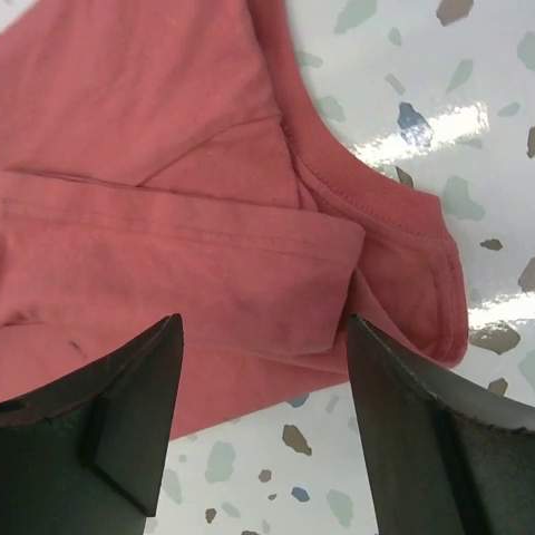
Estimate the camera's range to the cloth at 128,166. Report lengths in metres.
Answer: I'd say 0.227 m.
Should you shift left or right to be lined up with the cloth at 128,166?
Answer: Left, no doubt.
